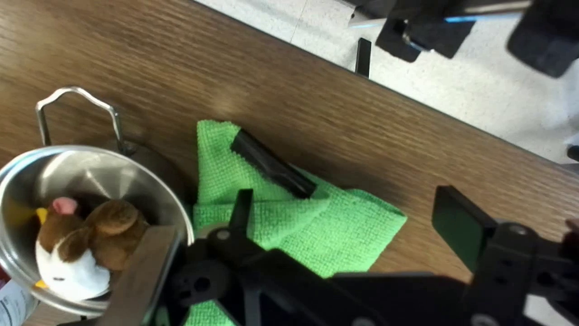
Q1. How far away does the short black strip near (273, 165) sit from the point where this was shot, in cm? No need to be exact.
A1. 17 centimetres.

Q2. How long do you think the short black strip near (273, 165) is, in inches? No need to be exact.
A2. 2 inches.

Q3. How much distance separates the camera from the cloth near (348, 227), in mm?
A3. 188 millimetres.

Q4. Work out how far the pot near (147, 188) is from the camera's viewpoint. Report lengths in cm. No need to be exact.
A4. 18 centimetres.

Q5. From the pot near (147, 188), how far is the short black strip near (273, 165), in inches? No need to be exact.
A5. 3 inches.

